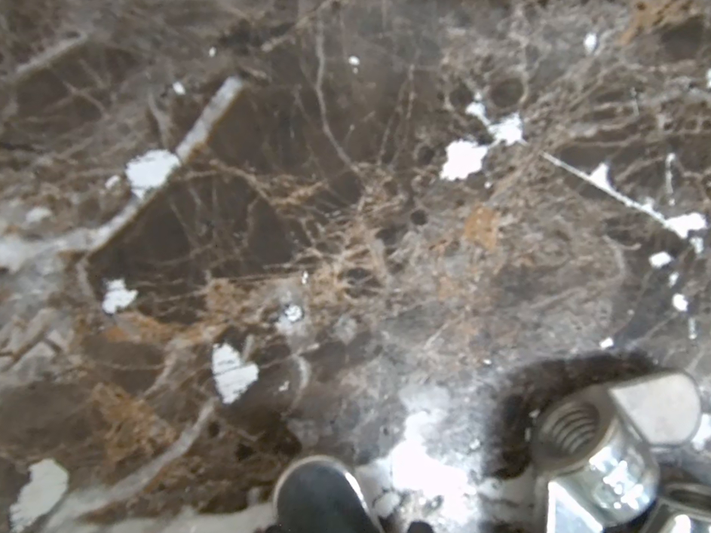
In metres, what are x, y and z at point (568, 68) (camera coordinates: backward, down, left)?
(-0.116, -0.042, -0.048)

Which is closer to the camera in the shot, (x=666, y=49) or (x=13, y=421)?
(x=13, y=421)

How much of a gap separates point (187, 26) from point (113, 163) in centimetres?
2.9

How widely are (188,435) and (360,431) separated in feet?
0.11

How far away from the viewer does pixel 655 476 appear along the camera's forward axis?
0.10 m

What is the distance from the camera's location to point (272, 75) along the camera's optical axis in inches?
4.03

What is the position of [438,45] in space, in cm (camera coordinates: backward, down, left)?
(-11.0, -4.4, -1.8)

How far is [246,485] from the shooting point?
98 millimetres

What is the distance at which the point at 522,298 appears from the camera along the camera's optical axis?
0.366 ft

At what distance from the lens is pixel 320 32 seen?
0.10m

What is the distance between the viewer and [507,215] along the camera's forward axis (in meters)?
0.11

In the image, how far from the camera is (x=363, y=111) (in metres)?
0.11

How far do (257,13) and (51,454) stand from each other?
8.8 centimetres

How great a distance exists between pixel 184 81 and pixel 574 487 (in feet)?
0.34

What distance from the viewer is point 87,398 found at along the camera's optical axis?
93 mm

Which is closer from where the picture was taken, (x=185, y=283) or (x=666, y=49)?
(x=185, y=283)

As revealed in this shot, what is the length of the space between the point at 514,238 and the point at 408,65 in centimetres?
4.1

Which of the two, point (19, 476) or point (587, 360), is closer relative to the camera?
point (19, 476)

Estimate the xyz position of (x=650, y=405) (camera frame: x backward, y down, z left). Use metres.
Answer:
(-0.106, 0.027, -0.061)

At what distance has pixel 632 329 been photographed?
0.12 meters
